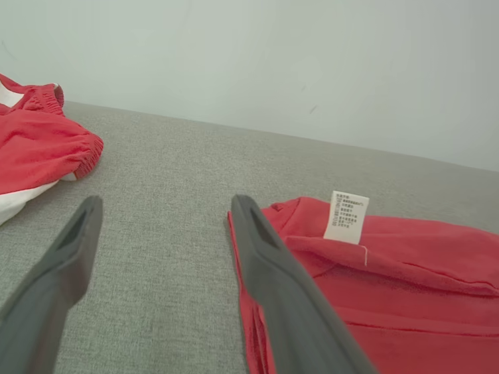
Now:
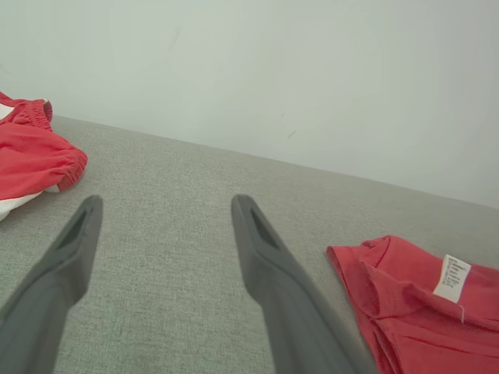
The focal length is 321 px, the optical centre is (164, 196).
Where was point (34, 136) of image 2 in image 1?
[46, 122]
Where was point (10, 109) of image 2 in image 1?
[20, 95]
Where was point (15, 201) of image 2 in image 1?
[31, 192]
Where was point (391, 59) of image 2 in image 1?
[421, 22]
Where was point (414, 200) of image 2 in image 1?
[451, 174]
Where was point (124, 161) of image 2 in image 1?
[141, 145]
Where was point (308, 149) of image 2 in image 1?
[331, 124]
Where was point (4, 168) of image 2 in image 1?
[17, 157]
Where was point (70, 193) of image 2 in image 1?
[87, 181]
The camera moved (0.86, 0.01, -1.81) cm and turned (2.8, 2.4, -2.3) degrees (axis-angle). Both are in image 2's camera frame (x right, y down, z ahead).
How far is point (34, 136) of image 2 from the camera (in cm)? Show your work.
Same point in image 1: (46, 122)
Lens distortion: small
Without the rotation = (46, 122) rotated by (-2.8, -2.4, 2.3) degrees = (35, 132)
Shift in y = 132 − 136 = -4 px, too small to triangulate
Depth by eye ≈ 29.5 cm
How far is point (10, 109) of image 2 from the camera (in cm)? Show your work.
Same point in image 1: (20, 95)
Lens distortion: small
Without the rotation = (20, 95) rotated by (-2.8, -2.4, 2.3) degrees = (10, 104)
Shift in y = 104 − 109 = -5 px, too small to triangulate
Depth by eye ≈ 37.1 cm
